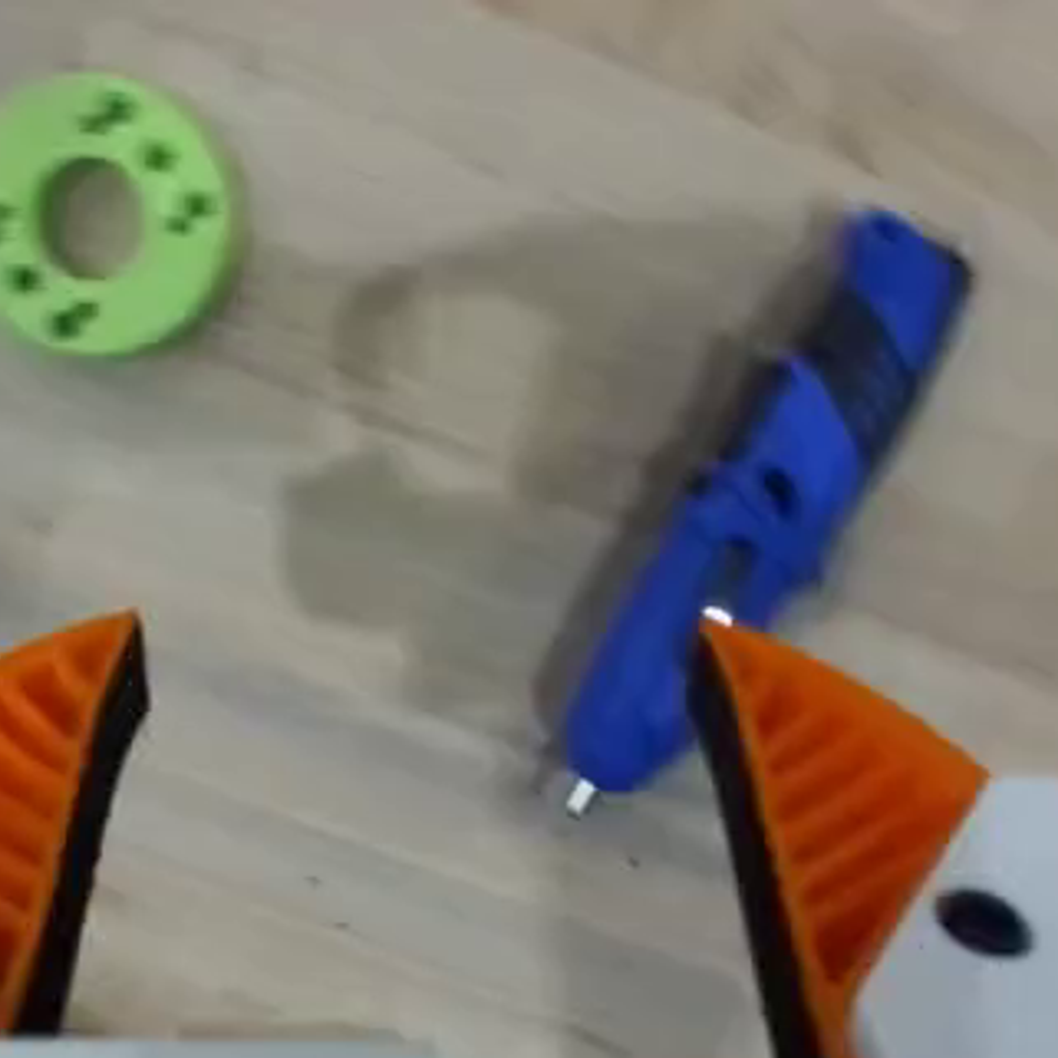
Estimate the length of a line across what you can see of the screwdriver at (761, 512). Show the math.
Actual size ~ 22.6 cm
Endpoints: (574, 808), (934, 241)
Apparent size = sqrt((934 - 574)**2 + (808 - 241)**2) = 672 px
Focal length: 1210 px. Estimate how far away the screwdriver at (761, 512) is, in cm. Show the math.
Distance = focal length * actual size / apparent size = 1210 * 22.6 / 672 = 40.7 cm
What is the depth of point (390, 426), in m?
0.41
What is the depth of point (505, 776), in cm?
44.6
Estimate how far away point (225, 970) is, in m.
0.47
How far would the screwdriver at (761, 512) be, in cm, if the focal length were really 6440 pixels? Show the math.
Distance = focal length * actual size / apparent size = 6440 * 22.6 / 672 = 216.6 cm
